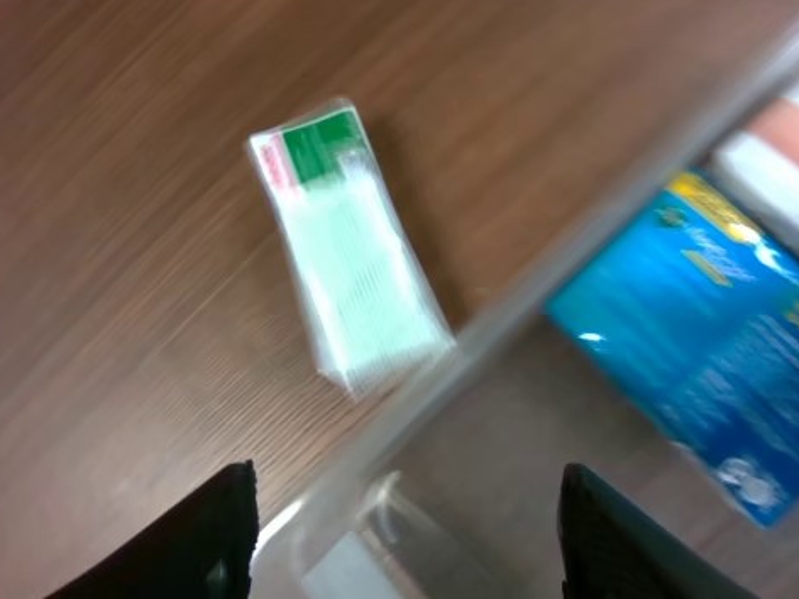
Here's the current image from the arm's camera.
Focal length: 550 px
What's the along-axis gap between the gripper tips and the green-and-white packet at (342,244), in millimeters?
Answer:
158 mm
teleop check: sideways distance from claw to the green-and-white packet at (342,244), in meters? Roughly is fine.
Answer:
0.03 m to the left
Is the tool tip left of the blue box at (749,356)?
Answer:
yes
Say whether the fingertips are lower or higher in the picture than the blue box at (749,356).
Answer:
lower
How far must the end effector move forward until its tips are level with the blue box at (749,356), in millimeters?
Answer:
99 mm
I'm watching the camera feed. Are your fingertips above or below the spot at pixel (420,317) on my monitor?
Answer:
below
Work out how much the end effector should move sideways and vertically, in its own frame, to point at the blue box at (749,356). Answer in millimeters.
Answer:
124 mm to the right; 35 mm down
